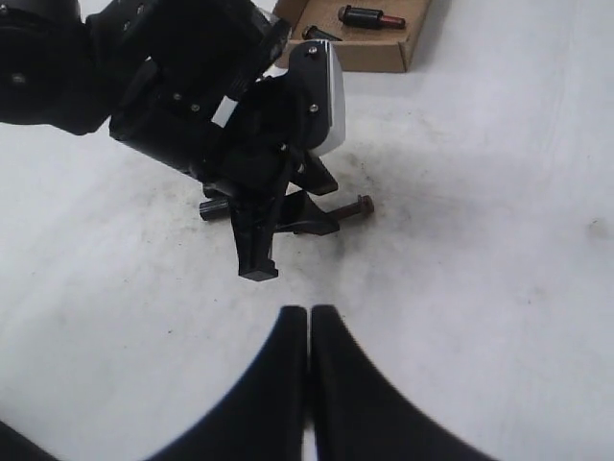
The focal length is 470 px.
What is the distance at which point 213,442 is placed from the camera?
0.06 m

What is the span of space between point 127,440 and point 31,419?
0.351 feet

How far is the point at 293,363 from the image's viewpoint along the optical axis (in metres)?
0.09

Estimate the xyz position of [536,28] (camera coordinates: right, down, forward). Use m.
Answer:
(0.212, -0.167, 0.439)

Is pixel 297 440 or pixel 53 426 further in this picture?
pixel 53 426

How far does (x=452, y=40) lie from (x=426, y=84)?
0.182ft

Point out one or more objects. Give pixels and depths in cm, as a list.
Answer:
- cardboard box (369, 58): 46.1 cm

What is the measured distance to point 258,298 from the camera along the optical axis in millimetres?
405

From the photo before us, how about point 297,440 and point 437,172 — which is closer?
point 297,440

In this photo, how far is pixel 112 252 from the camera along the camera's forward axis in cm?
48.2

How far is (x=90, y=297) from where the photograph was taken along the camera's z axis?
46.5 centimetres

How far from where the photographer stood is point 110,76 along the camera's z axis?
257mm

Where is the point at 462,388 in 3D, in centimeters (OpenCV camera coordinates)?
(10.6, 12.1, 32.3)

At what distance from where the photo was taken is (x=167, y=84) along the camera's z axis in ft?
0.85

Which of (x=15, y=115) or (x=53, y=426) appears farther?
(x=53, y=426)

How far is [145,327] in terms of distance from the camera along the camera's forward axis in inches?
16.87

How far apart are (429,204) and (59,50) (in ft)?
0.93

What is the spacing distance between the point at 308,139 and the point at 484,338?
0.617ft
